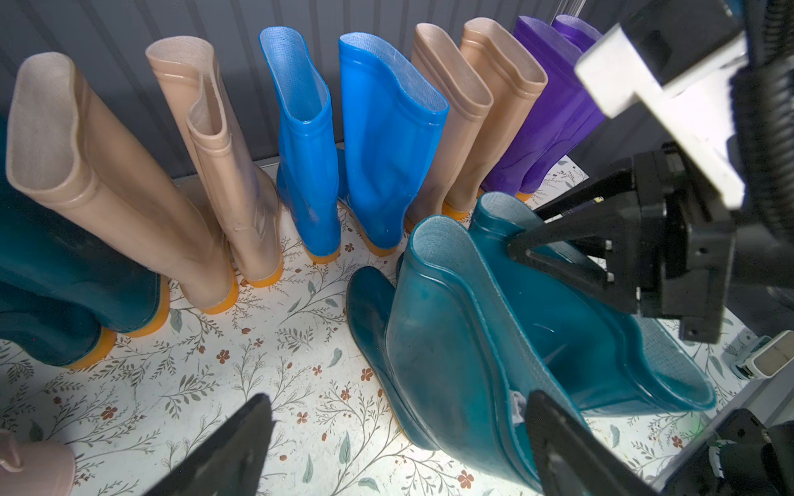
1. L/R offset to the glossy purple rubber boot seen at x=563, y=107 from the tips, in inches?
Right 9.1 in.
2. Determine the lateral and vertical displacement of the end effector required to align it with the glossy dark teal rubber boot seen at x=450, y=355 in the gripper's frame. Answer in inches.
Right 1.4 in and down 2.2 in.
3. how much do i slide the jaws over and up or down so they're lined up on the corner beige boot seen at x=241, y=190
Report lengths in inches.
Left 5.9 in and up 0.5 in.
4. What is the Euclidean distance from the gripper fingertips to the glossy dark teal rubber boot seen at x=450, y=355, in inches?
Around 3.8 in.
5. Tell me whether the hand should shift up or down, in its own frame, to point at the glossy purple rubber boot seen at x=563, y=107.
Up.
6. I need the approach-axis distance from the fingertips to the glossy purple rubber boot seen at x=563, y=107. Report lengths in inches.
Around 14.3 in.
